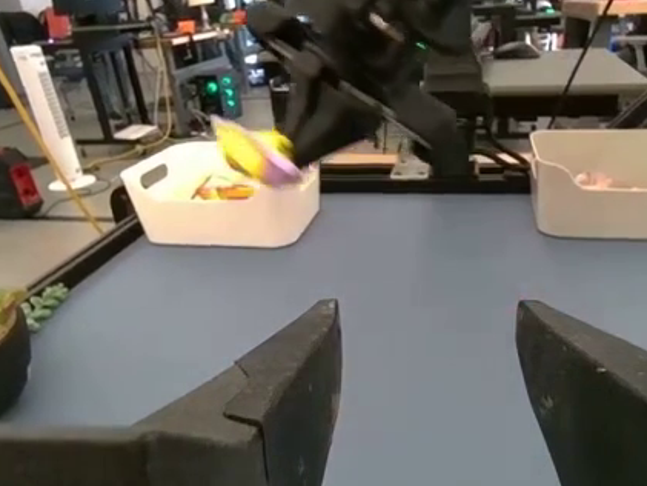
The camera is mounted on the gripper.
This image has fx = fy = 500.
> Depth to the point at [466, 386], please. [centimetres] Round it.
32
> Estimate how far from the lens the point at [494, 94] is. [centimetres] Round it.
92
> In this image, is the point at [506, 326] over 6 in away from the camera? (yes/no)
Yes.
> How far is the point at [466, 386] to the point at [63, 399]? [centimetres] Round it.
28
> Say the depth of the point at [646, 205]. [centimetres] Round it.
44
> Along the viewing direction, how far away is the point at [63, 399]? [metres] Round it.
0.37
